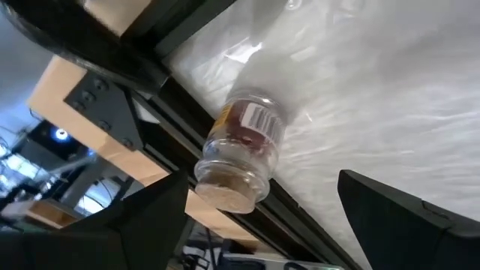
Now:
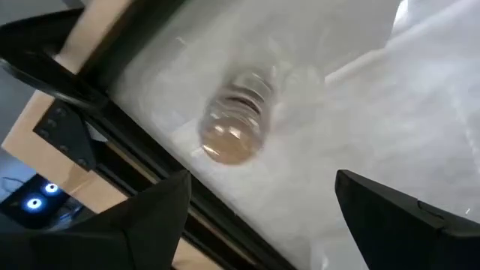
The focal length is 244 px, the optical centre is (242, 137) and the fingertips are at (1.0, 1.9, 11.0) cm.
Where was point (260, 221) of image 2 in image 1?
[324, 213]
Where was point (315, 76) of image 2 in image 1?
out of view
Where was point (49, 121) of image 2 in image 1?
[83, 94]
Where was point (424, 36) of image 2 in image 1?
out of view
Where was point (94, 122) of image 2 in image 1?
[145, 102]
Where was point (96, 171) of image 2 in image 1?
[142, 151]
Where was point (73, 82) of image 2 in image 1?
[116, 50]
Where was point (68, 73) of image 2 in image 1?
[108, 33]
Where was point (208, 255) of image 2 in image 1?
[259, 236]
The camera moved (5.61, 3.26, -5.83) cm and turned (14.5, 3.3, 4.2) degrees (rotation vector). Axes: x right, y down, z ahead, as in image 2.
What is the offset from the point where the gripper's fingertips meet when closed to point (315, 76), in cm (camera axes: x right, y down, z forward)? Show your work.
Match in image 1: out of view, so can't triangulate
Depth ≈ 16.7 cm
Right of the camera = (x − centre x) × depth ÷ focal length = (315 − 242) × 16.7 ÷ 244 = 5.0 cm
Down from the camera = (y − centre y) × depth ÷ focal length = (76 − 137) × 16.7 ÷ 244 = -4.2 cm
From the fingertips = (right, down, depth) − fingertips = (5.0, -4.2, 16.7) − (1.0, 1.9, 11.0) = (4.0, -6.1, 5.7) cm
Between the fingers? no
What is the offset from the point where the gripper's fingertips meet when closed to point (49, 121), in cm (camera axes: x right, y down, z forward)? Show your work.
Match in image 1: (83, 94)
Lens distortion: small
Without the rotation = (83, 94) rotated by (-14.5, -3.3, -4.2) degrees = (63, 168)
Parallax in y = 168 − 121 = 47 px
Pixels from centre = 168 − 137 = 31 px
Depth = (focal length × move down − pixels from centre × move ahead) ÷ parallax = (244 × 3.26 − 31 × (-5.83)) ÷ 47 = (795.44 − (-180.73)) ÷ 47 = 976.17 ÷ 47 = 20.8 cm
Right of the camera ≈ -16.7 cm
Down from the camera ≈ -1.4 cm
From the fingertips = (right, down, depth) − fingertips = (-16.7, -1.4, 20.8) − (1.0, 1.9, 11.0) = (-17.7, -3.3, 9.8) cm
Between the fingers? no
